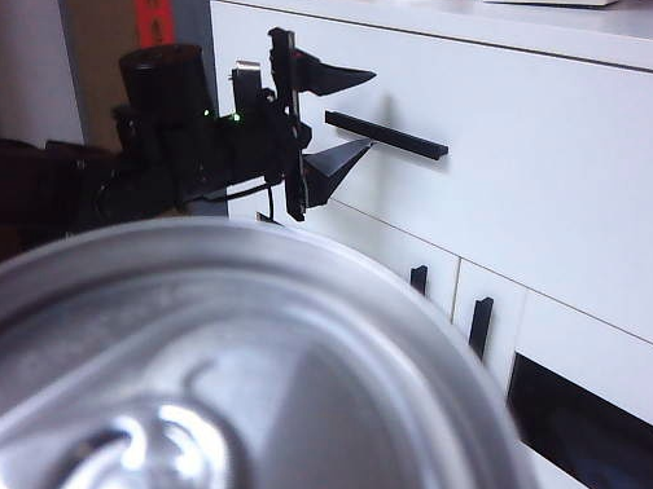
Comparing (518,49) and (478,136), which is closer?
(518,49)

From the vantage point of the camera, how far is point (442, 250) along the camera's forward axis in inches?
22.70

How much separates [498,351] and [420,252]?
0.397ft

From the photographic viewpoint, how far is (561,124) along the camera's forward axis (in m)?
0.45

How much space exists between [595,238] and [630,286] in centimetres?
4.3

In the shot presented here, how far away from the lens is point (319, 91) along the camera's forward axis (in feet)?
1.66

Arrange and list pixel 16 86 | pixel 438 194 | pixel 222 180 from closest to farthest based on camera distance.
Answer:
pixel 222 180, pixel 438 194, pixel 16 86

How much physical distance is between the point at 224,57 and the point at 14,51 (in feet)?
5.12

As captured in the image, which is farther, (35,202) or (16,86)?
(16,86)

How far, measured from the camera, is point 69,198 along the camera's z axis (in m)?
0.40

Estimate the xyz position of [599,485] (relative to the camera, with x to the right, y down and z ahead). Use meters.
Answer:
(0.243, 0.215, 0.530)

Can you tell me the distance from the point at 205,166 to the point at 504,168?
24.6cm

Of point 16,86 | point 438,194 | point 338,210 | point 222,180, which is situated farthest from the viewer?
point 16,86

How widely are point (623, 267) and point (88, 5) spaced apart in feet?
5.92

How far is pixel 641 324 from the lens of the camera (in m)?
0.45

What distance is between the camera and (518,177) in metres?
0.49

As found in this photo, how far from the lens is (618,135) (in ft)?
1.37

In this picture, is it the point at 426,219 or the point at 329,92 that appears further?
the point at 426,219

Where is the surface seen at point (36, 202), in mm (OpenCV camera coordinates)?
(-187, -27, 378)

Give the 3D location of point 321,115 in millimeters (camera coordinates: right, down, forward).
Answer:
(-5, -141, 646)

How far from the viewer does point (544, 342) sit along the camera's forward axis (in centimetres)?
52.2

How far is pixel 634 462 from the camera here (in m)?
0.49

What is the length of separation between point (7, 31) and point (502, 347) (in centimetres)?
199.2
